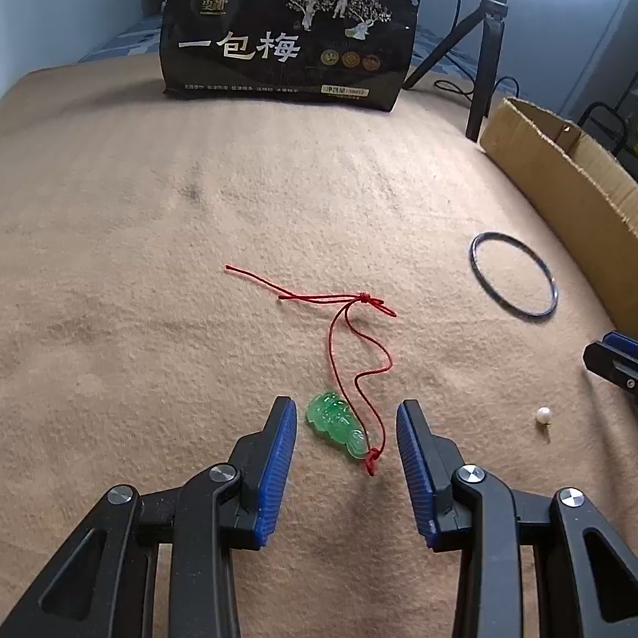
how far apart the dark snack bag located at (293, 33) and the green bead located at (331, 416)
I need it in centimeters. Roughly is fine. approx 32cm
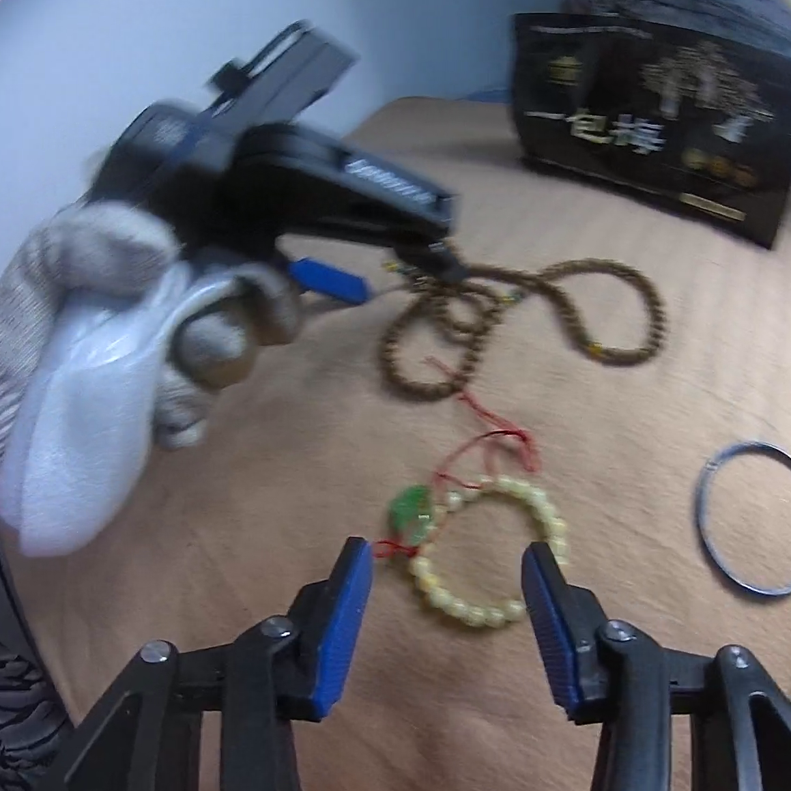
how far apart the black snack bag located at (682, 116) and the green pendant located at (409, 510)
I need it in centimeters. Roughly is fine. approx 32cm
